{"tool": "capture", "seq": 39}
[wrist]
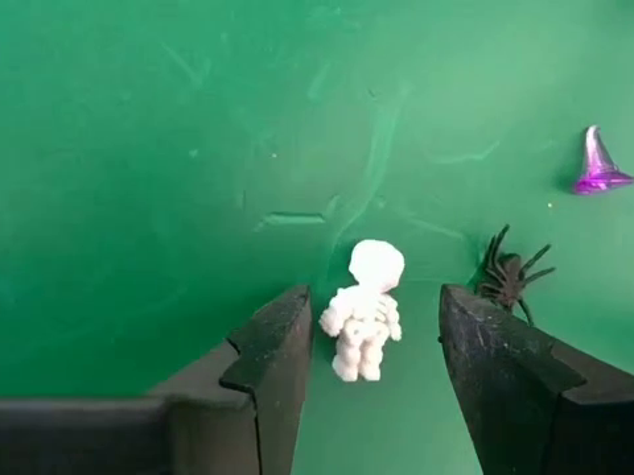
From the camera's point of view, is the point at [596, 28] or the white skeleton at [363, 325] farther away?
point at [596, 28]
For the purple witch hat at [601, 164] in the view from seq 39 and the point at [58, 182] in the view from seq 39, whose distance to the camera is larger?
purple witch hat at [601, 164] in the view from seq 39
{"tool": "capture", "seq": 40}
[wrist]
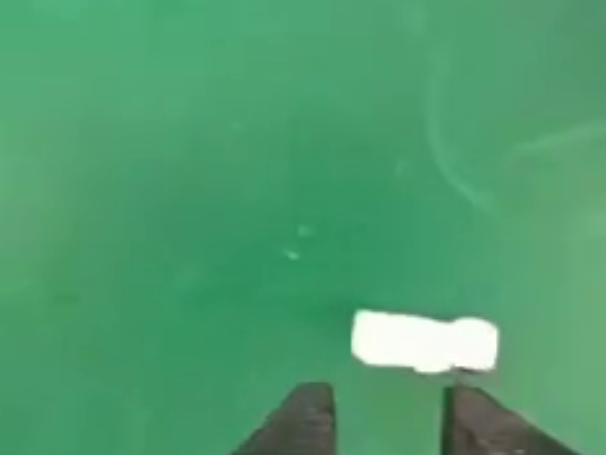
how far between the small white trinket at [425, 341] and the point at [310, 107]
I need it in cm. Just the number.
6.4
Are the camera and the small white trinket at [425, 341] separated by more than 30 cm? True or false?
false
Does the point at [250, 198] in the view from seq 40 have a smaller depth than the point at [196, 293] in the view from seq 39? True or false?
false
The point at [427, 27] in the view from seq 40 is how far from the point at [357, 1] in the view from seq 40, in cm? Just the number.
1.8
